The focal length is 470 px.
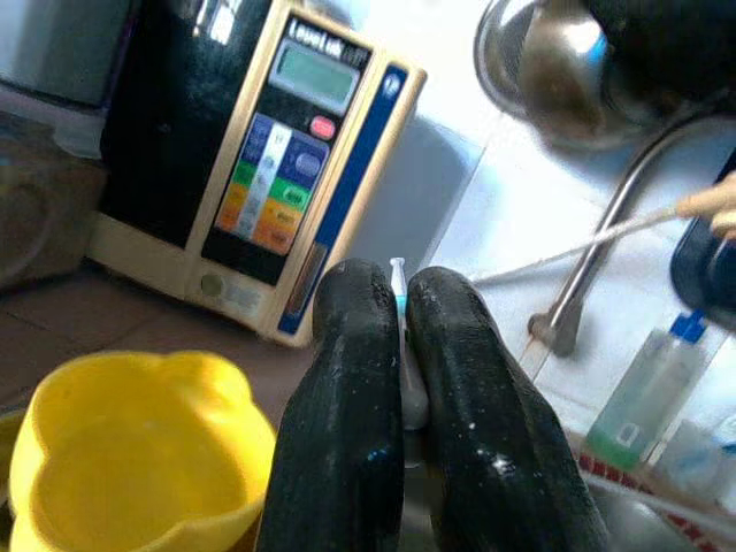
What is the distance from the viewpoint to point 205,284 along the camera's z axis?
1.329 feet

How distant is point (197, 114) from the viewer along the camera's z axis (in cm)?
37.6

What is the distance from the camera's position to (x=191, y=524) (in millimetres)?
160

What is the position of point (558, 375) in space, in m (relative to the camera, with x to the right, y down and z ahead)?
(0.242, 0.130, 0.595)

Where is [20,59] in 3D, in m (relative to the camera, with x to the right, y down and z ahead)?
(-0.226, -0.139, 0.296)

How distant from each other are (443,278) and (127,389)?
0.609 feet

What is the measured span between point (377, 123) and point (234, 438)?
268mm

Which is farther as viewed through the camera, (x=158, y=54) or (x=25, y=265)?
(x=158, y=54)

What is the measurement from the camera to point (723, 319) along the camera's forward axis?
54.2cm

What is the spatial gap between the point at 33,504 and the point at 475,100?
53.4cm

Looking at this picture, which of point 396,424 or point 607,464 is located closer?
point 396,424

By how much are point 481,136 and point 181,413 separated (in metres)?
0.451

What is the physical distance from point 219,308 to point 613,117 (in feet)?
1.433

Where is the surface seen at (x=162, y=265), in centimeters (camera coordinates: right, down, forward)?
(-18.1, -0.9, 40.1)

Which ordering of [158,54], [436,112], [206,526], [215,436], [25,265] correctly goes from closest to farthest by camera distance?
[206,526]
[215,436]
[25,265]
[158,54]
[436,112]

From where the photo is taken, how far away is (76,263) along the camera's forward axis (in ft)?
1.258

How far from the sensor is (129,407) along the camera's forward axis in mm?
217

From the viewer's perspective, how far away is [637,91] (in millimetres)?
463

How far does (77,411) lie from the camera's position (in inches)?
7.54

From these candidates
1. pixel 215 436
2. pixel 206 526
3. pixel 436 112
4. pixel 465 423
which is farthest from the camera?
pixel 436 112

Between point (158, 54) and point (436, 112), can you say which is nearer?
point (158, 54)

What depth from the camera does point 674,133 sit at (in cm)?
51.3

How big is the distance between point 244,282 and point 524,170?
35.4 centimetres
